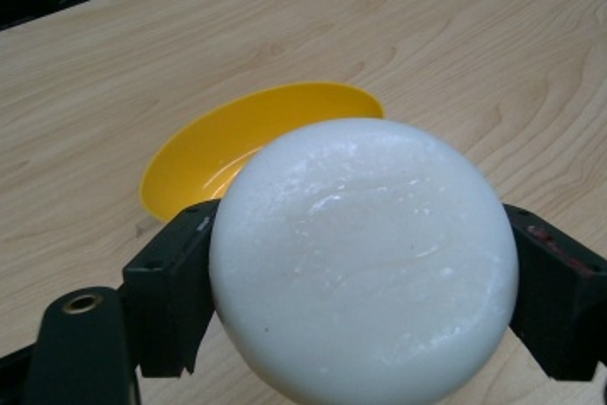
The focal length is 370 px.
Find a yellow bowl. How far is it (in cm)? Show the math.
Location: (236, 144)
Edges: (140, 191), (353, 86)
Size in pixels = sqrt((353 - 140)^2 + (191 - 86)^2) = 237 px
Real size ≈ 12.2 cm
Distance = focal length * real size / size in pixels = 370 * 12.2 / 237 = 19.0 cm
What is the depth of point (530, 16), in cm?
32.0
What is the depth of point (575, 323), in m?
0.067
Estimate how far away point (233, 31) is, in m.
0.324
